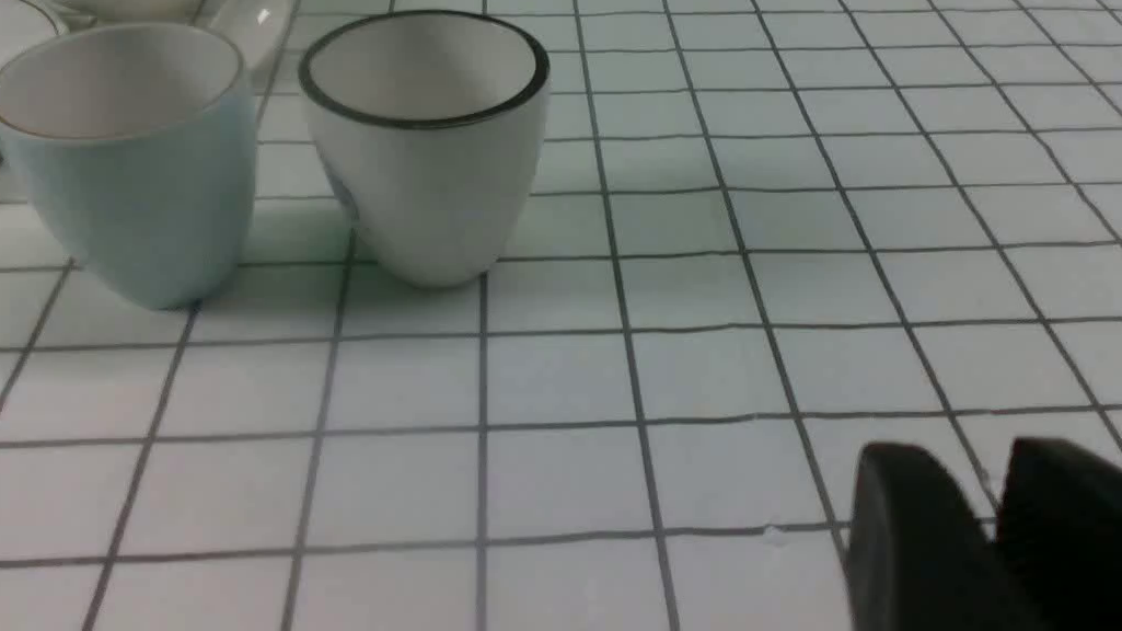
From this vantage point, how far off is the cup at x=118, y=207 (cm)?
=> 29.0 centimetres.
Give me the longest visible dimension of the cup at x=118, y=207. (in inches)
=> 3.6 inches.
